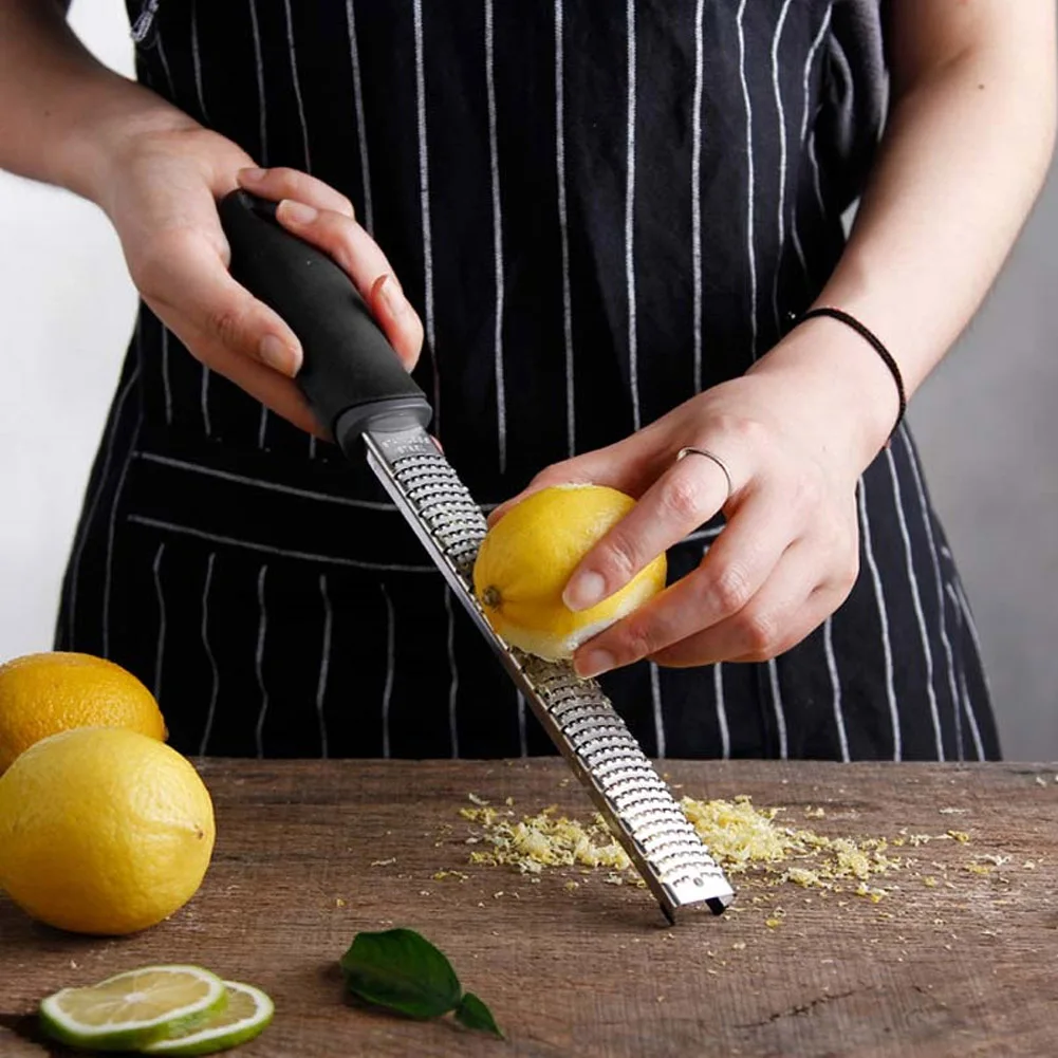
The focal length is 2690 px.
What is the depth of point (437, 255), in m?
1.076
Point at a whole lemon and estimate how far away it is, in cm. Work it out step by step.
Location: (549, 565)
Opposite edges: (505, 639), (610, 488)
Apparent size = √((610 - 505)² + (639 - 488)²) = 184 px
True size ≈ 6.2 cm
Depth = focal length × true size / apparent size = 2690 × 6.2 / 184 = 90.6 cm
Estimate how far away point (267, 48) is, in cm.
107.9
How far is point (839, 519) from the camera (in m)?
0.958
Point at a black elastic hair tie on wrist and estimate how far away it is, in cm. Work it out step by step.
Location: (873, 345)
Opposite edges: (824, 304), (907, 408)
Apparent size = √((907 - 824)² + (408 - 304)²) = 133 px
True size ≈ 5.0 cm
Depth = focal length × true size / apparent size = 2690 × 5.0 / 133 = 101.1 cm
